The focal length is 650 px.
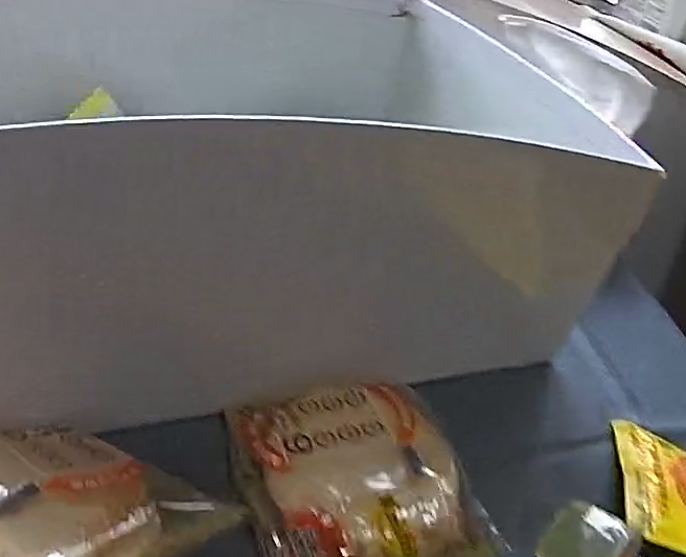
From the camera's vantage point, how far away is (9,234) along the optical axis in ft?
0.48

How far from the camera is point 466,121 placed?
0.37 m

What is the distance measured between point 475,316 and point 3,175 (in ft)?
0.63

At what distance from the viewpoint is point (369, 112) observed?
42.4 cm

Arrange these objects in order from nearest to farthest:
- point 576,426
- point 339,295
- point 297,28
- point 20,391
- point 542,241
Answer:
point 20,391 → point 339,295 → point 542,241 → point 576,426 → point 297,28

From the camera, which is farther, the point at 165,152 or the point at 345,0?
the point at 345,0

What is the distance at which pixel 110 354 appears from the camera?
18.8cm

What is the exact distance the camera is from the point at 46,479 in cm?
15.1

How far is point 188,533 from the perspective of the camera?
5.75 inches

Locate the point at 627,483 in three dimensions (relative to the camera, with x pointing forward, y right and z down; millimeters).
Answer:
(262, 134, 80)

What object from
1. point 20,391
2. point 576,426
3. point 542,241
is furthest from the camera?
point 576,426

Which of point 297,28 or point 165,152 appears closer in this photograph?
point 165,152

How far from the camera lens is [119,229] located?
161 millimetres

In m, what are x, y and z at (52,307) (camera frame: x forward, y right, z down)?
(0.166, -0.080, 0.007)

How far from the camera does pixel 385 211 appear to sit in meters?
0.20

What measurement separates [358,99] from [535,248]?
20.0 cm

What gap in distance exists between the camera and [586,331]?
370 millimetres

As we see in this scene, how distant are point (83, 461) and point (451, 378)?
0.588 ft

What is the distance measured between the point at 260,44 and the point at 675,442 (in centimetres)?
31.8

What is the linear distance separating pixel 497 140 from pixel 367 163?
49mm

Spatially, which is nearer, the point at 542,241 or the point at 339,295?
the point at 339,295

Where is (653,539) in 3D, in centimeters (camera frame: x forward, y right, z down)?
(23.4, 13.8, 9.5)

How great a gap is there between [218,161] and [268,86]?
0.23m
